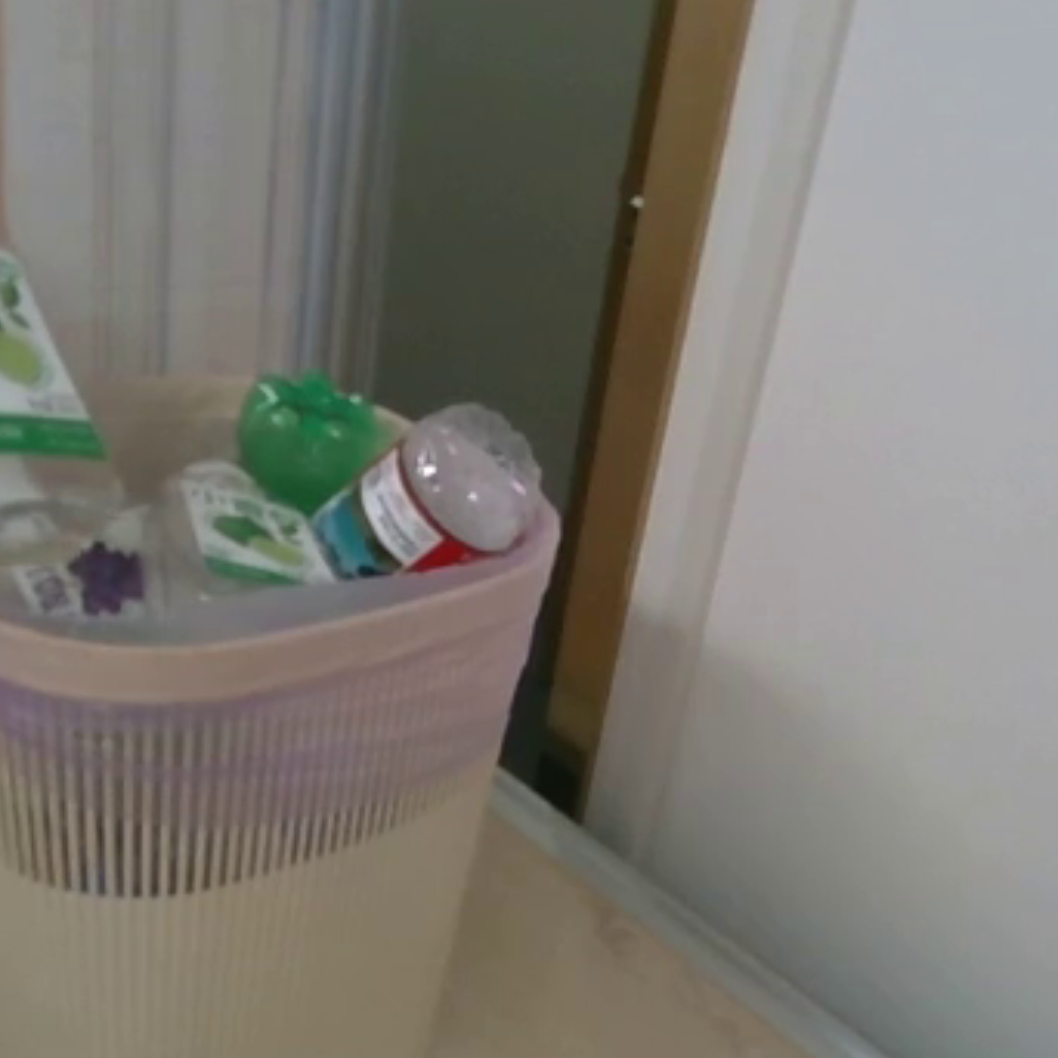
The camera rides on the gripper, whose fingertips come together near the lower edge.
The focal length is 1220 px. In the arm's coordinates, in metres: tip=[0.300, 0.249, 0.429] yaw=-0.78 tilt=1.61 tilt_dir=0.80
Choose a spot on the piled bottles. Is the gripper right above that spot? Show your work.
Piled bottles: pixel (419, 493)
Where the gripper would land: below the picture
Gap right in the picture ≈ -0.031 m
Gap up in the picture ≈ 0.384 m
Picture right, in the arm's axes = (cos(yaw), sin(yaw)) = (cos(-0.78), sin(-0.78)) = (0.711, -0.703)
Picture up, in the arm's axes = (-sin(yaw), cos(yaw)) = (0.703, 0.711)
Move = gap right · picture right + gap up · picture up = -0.031 · (0.711, -0.703) + 0.384 · (0.703, 0.711) = (0.248, 0.295) m
Target = tip + move = (0.300, 0.249) + (0.248, 0.295) = (0.548, 0.544) m
Length of the move = √(0.248² + 0.295²) = 0.385 m
Lined up (within 0.02 m)? 0.385 ≥ 0.02, so no
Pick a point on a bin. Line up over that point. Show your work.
Bin: pixel (171, 957)
Where the gripper would land: below the picture
Gap right in the picture ≈ -0.098 m
Gap up in the picture ≈ 0.288 m
Picture right, in the arm's axes = (cos(yaw), sin(yaw)) = (cos(-0.78), sin(-0.78)) = (0.711, -0.703)
Picture up, in the arm's axes = (-sin(yaw), cos(yaw)) = (0.703, 0.711)
Move = gap right · picture right + gap up · picture up = -0.098 · (0.711, -0.703) + 0.288 · (0.703, 0.711) = (0.133, 0.274) m
Target = tip + move = (0.300, 0.249) + (0.133, 0.274) = (0.433, 0.523) m
Length of the move = √(0.133² + 0.274²) = 0.305 m
Lined up already (within 0.02 m)? 0.305 ≥ 0.02, so no
